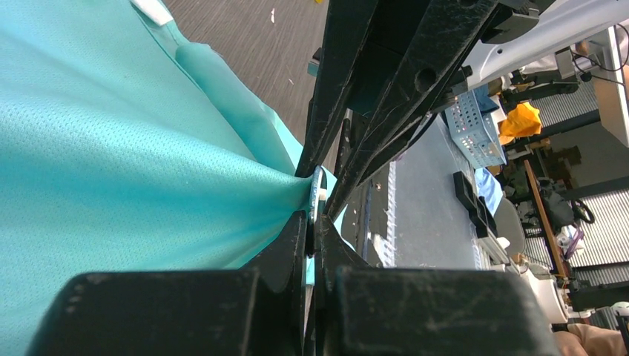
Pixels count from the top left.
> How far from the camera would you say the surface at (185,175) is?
~15.0cm
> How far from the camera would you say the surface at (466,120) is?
~84.3cm
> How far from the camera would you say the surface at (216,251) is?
~16.9cm
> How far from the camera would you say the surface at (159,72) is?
~22.3cm
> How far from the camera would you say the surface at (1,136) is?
~12.1cm
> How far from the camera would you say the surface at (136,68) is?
~21.0cm
